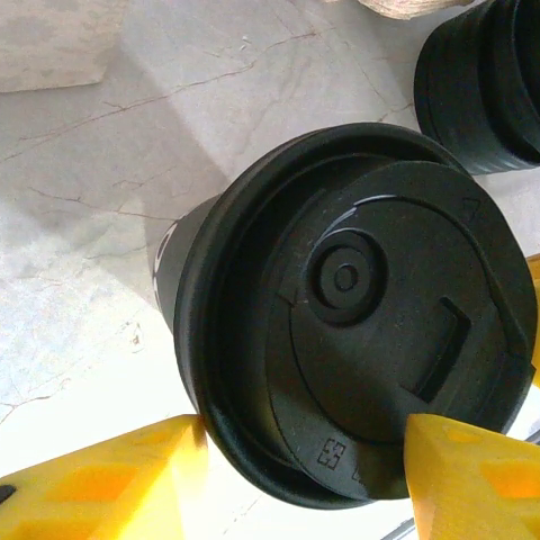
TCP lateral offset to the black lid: 13 mm to the right
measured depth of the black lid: 85 mm
